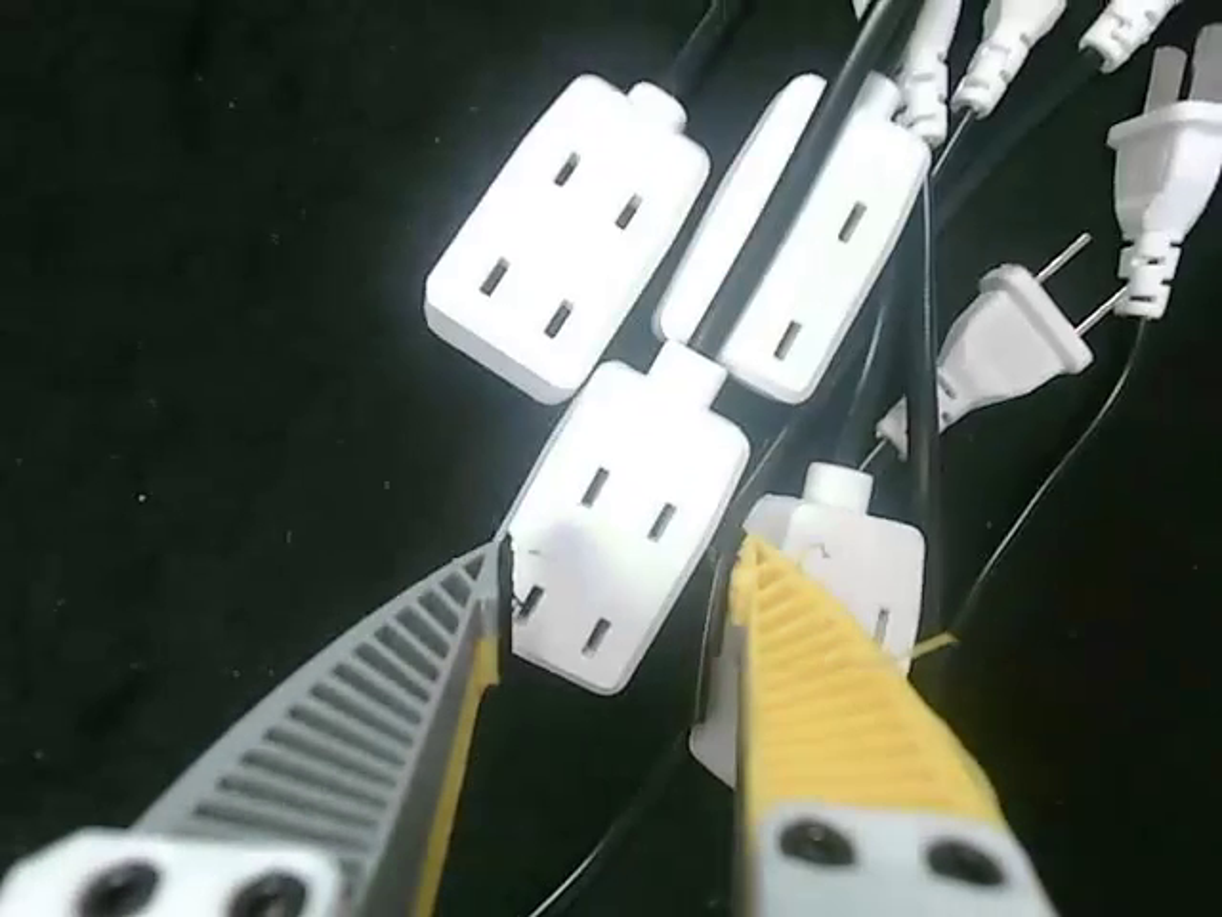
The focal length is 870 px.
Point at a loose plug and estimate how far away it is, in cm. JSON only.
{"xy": [1011, 335], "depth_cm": 17.1}
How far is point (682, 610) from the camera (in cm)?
16.3
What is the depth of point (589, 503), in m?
0.14
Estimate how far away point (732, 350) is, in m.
0.15
